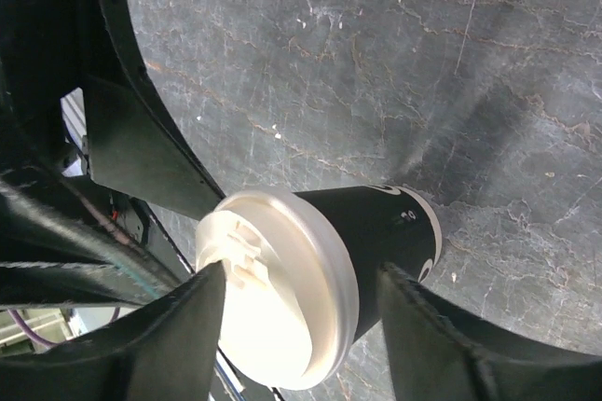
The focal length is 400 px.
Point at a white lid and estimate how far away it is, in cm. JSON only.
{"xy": [291, 297], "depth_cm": 14.2}
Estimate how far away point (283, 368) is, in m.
0.156
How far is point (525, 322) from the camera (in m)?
0.207
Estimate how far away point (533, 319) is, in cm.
20.3
